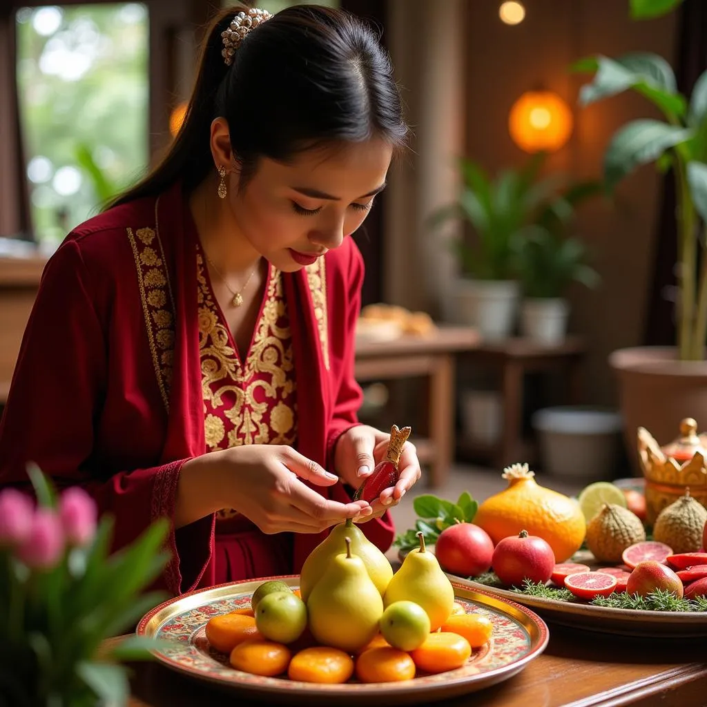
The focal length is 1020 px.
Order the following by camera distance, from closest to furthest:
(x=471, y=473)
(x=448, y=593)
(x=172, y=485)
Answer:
1. (x=448, y=593)
2. (x=172, y=485)
3. (x=471, y=473)

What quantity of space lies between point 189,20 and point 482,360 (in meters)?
3.08

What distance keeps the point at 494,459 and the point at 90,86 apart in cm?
457

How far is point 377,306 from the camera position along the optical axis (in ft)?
16.6

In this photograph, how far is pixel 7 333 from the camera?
3527 mm

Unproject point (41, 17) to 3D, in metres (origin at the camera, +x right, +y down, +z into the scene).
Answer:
(-2.35, -2.53, 7.64)

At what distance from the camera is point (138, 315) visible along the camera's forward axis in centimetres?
133

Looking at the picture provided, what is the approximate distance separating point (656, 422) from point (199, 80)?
3.06 m

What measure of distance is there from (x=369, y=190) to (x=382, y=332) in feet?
10.9

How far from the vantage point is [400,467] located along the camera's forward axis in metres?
1.24

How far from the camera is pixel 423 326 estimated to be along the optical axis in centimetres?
478

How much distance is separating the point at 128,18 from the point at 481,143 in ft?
10.5

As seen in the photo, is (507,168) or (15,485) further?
(507,168)

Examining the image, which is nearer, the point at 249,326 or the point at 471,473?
the point at 249,326

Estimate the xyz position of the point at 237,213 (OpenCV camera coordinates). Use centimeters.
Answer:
(-15, -19, 135)

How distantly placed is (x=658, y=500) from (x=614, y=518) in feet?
0.51

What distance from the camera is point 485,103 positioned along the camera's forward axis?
6.11 meters

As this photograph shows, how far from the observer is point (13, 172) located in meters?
7.39

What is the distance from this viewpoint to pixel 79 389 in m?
1.27

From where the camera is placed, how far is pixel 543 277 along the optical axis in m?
5.43

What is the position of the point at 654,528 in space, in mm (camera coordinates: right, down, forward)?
(403, 234, 1356)

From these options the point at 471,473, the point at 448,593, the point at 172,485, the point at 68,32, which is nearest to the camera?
the point at 448,593

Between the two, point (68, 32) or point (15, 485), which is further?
point (68, 32)
